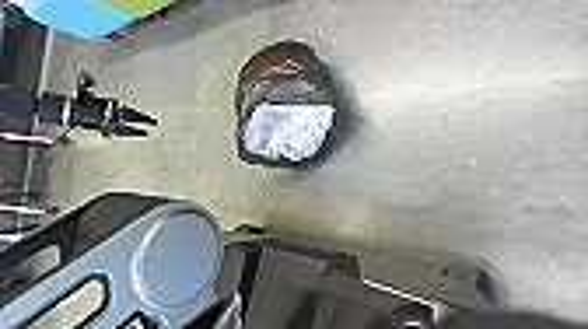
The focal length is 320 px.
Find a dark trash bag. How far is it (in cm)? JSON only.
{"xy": [285, 75], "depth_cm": 75.5}
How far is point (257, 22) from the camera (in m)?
1.143
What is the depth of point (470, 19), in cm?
70.9
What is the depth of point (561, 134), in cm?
59.0
